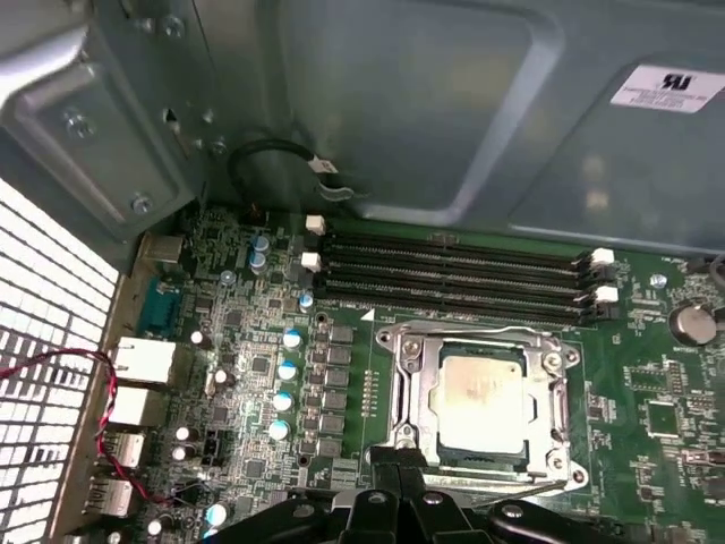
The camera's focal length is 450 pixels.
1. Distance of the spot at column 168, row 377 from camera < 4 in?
No
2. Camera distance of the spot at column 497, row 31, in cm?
Close to 13.3 cm.
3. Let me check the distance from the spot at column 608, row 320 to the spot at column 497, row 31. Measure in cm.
It comes to 14.9 cm.
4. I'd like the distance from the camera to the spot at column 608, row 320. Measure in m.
0.216 m or so.
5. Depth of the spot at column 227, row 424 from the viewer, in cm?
20.4 cm.
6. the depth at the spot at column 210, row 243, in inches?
9.2 in from the camera.
